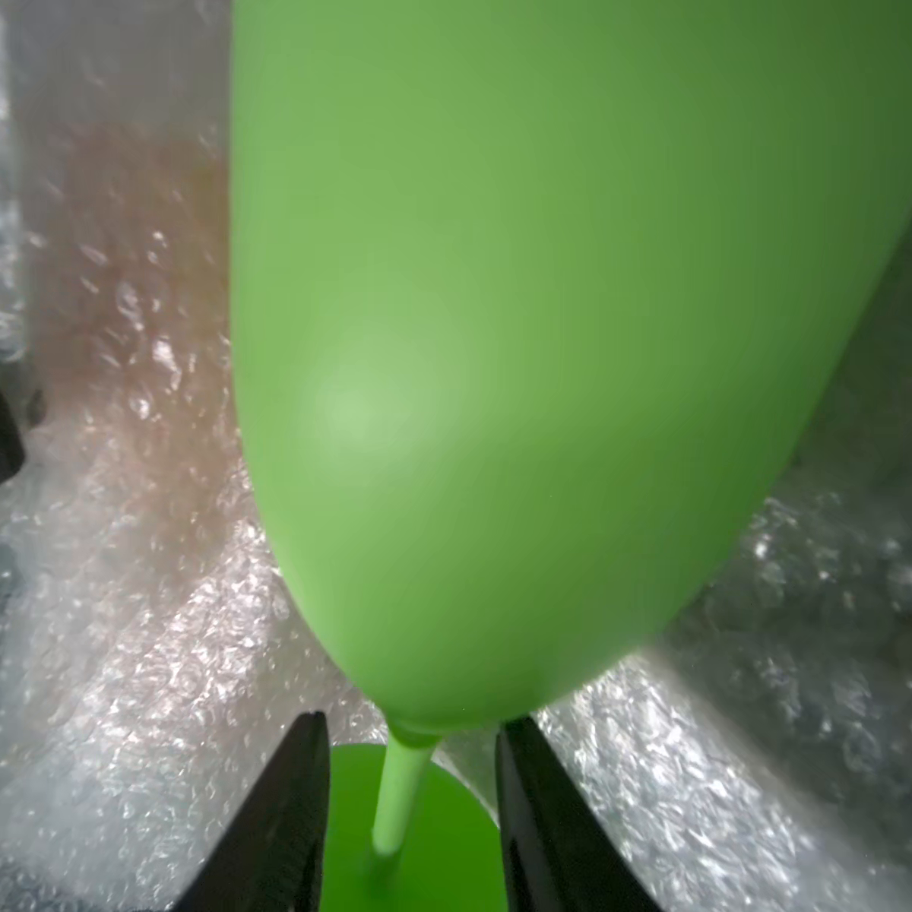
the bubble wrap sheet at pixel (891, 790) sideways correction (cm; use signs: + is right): 7.6
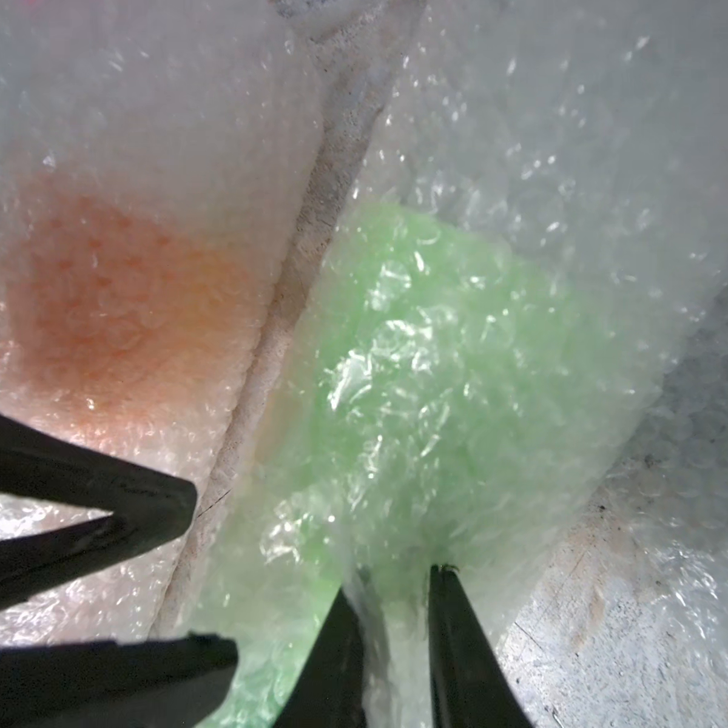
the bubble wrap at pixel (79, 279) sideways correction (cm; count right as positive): -9.6
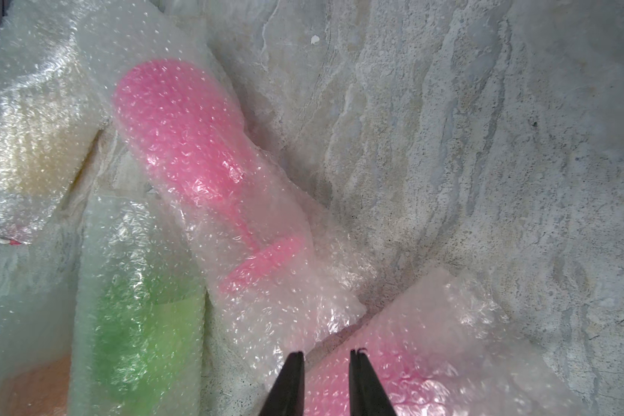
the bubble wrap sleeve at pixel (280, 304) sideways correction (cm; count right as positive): -2.7
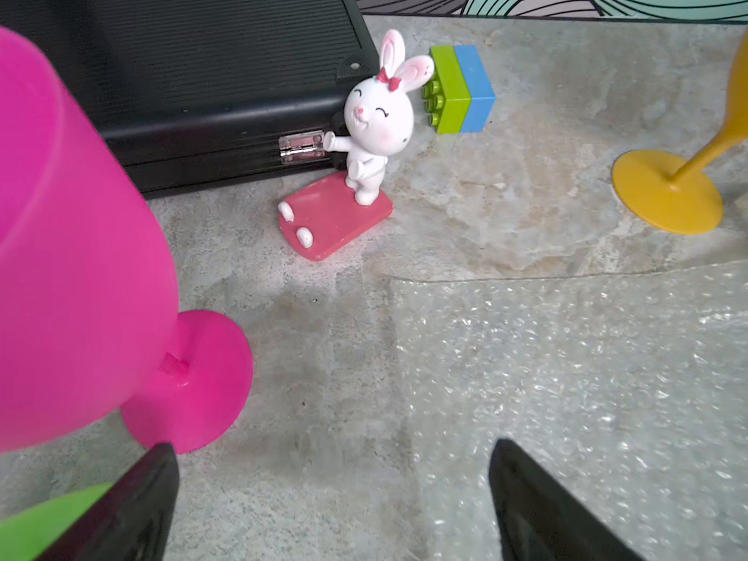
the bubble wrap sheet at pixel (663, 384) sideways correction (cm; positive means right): 18.6
